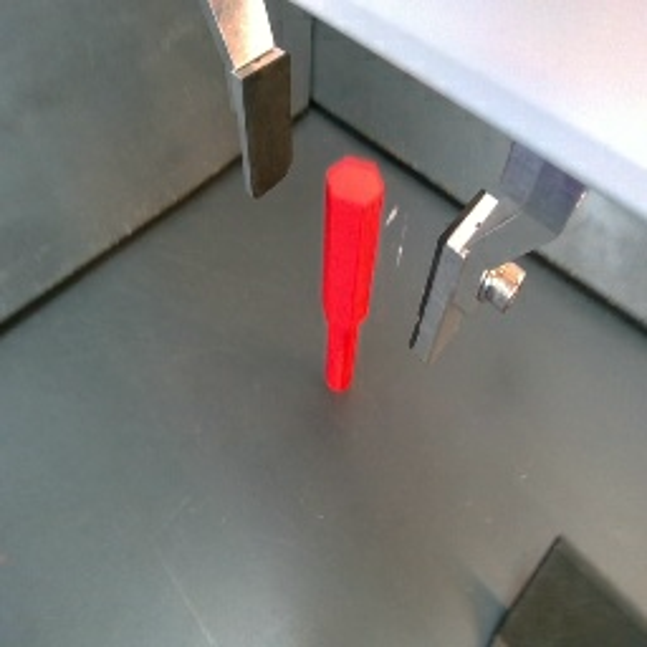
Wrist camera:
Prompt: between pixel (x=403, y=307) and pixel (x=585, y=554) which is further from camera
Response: Pixel (x=403, y=307).

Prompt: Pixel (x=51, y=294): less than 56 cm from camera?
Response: Yes.

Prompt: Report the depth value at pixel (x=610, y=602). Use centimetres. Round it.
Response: 14 cm.

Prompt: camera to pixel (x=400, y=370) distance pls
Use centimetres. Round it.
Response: 23 cm.

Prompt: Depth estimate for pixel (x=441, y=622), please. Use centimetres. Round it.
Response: 17 cm.

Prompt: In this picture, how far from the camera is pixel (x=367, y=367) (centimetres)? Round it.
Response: 23 cm.

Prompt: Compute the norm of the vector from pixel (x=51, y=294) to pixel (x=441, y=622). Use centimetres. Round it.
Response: 26 cm.

